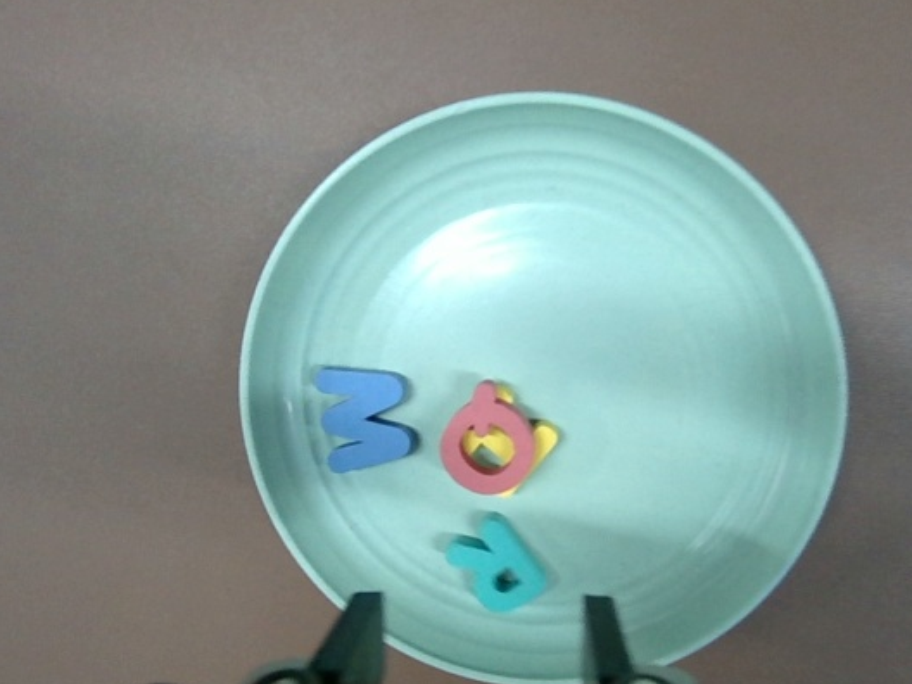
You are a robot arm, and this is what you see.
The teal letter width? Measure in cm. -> 2.6 cm
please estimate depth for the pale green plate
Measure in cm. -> 22.2 cm
